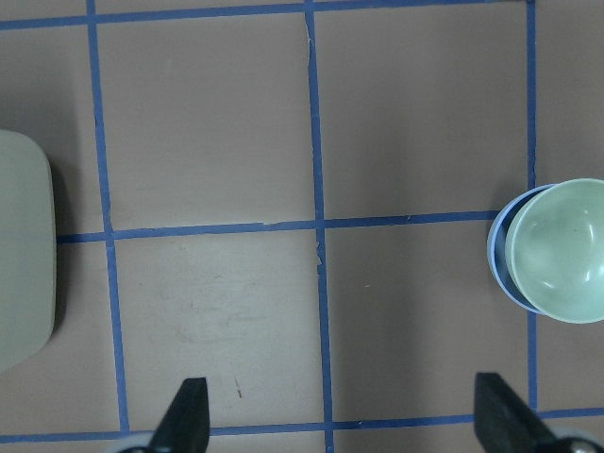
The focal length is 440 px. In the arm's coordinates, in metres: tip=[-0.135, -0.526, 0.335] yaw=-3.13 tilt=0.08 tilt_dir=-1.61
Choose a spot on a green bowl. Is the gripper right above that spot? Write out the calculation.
Green bowl: at (554, 241)
Where the gripper would land: (316, 269)
Offset right in the picture ≈ 0.264 m
Offset up in the picture ≈ 0.029 m
Picture right, in the arm's axes = (cos(yaw), sin(yaw)) = (cos(-3.13), sin(-3.13)) = (-1.000, -0.012)
Picture up, in the arm's axes = (-sin(yaw), cos(yaw)) = (0.012, -1.000)
Move = offset right · picture right + offset up · picture up = 0.264 · (-1.000, -0.012) + 0.029 · (0.012, -1.000) = (-0.264, -0.032) m
New position = tip + move = (-0.135, -0.526) + (-0.264, -0.032) = (-0.399, -0.558) m
Length of the move = √((-0.264)² + (-0.032)²) = 0.266 m
Lined up (within 0.02 m)? 0.266 ≥ 0.02, so no
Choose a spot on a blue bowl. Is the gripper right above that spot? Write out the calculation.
Blue bowl: at (495, 243)
Where the gripper would land: (316, 269)
Offset right in the picture ≈ 0.186 m
Offset up in the picture ≈ 0.030 m
Picture right, in the arm's axes = (cos(yaw), sin(yaw)) = (cos(-3.13), sin(-3.13)) = (-1.000, -0.012)
Picture up, in the arm's axes = (-sin(yaw), cos(yaw)) = (0.012, -1.000)
Move = offset right · picture right + offset up · picture up = 0.186 · (-1.000, -0.012) + 0.030 · (0.012, -1.000) = (-0.186, -0.032) m
New position = tip + move = (-0.135, -0.526) + (-0.186, -0.032) = (-0.321, -0.558) m
Length of the move = √((-0.186)² + (-0.032)²) = 0.189 m
Lined up (within 0.02 m)? 0.189 ≥ 0.02, so no
